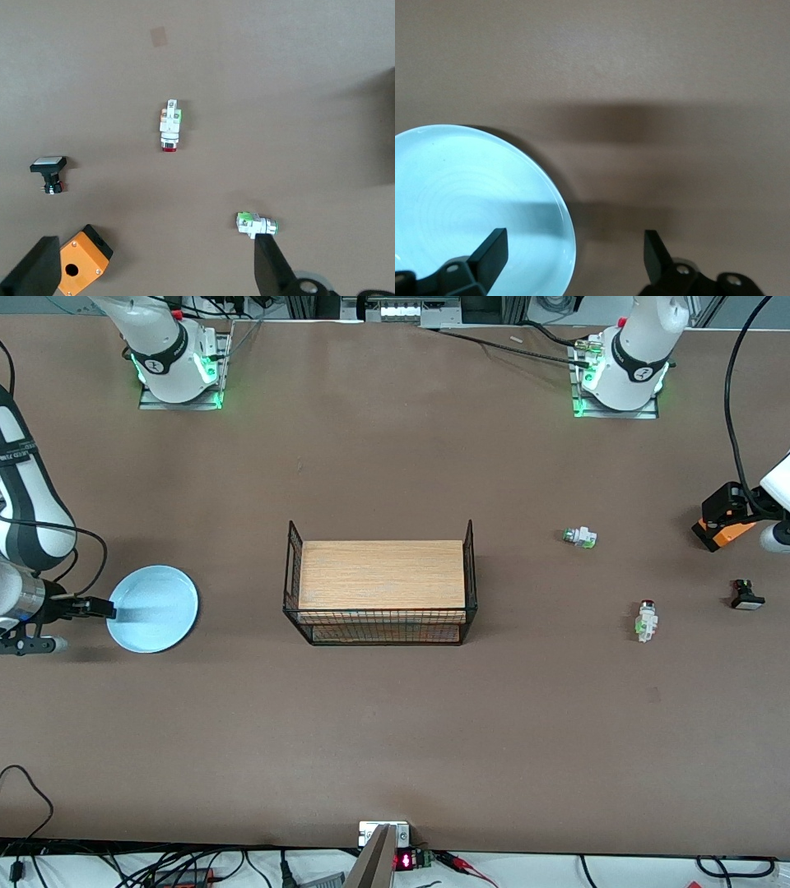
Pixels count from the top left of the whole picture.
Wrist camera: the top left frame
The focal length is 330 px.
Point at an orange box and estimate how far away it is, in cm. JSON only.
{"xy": [82, 261], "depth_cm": 51.2}
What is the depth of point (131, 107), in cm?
54.6
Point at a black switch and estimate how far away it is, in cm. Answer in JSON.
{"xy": [48, 168], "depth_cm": 53.4}
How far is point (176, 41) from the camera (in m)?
0.528
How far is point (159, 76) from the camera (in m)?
0.537
